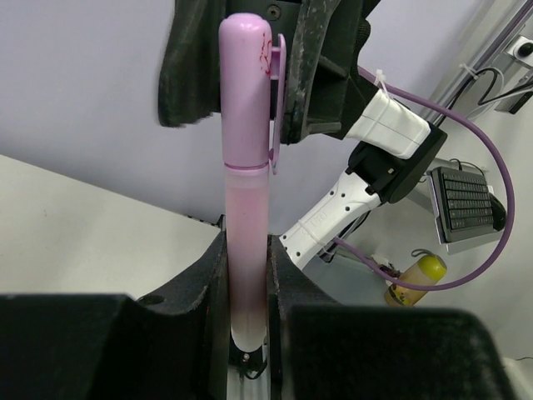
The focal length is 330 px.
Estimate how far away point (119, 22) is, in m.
0.569
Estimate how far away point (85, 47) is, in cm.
58.6
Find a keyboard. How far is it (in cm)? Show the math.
Position in the image: (466, 204)
Edge pixels: (457, 170), (468, 238)
Size in pixels = sqrt((468 - 457)**2 + (238 - 170)**2) = 69 px
Physical size ~ 14.4 cm
Distance = focal length * physical size / size in pixels = 330 * 14.4 / 69 = 68.9 cm
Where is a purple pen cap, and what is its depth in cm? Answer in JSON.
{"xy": [246, 92], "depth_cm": 8.6}
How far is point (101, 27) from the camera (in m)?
0.570
